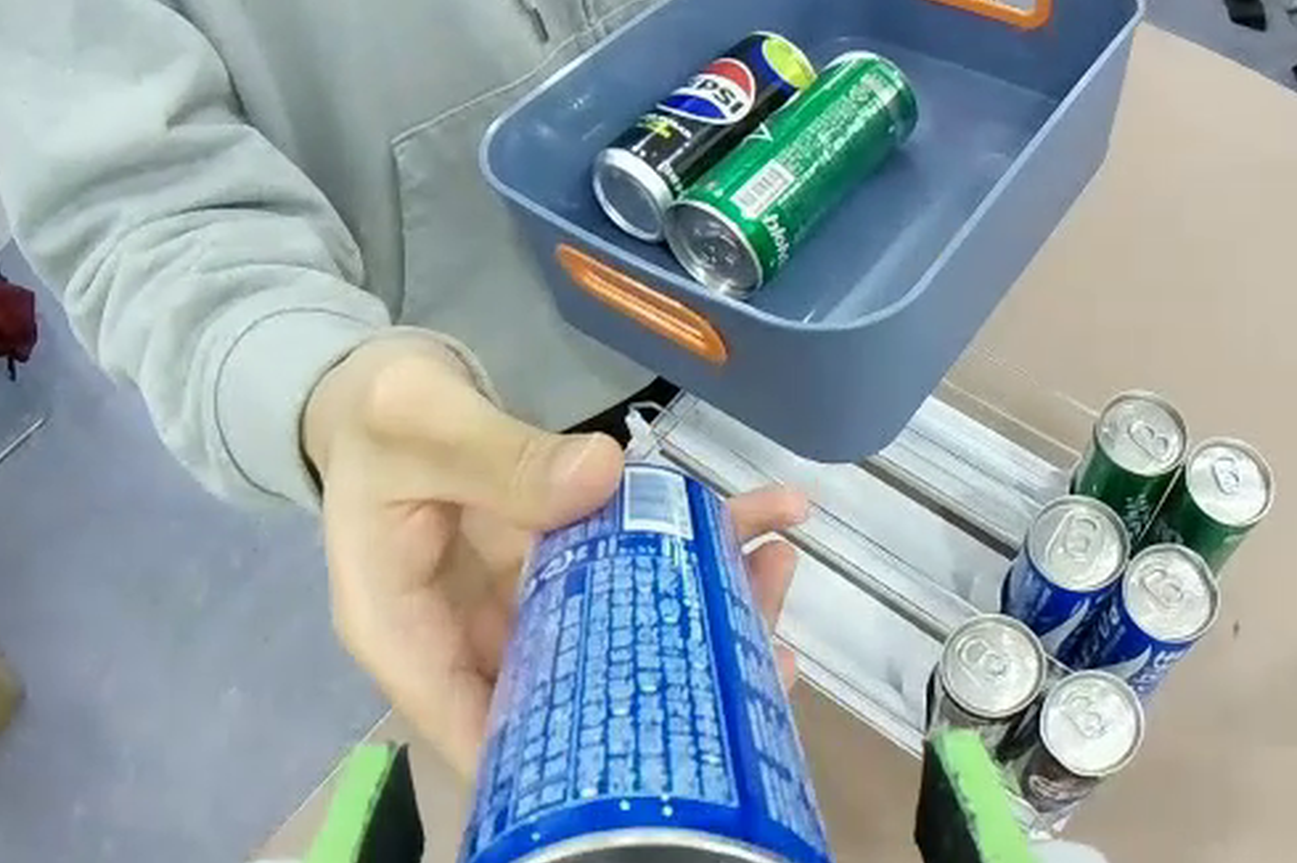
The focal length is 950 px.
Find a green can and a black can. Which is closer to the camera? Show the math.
Green can: pixel (739, 223), depth ≈ 37.0 cm
Black can: pixel (723, 104), depth ≈ 41.3 cm
Comparison: 37.0 < 41.3
Closer: green can
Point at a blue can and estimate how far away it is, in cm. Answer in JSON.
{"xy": [1070, 562], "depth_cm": 43.7}
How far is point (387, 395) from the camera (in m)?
0.244
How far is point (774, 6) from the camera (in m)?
0.459
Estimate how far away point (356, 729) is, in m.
1.548
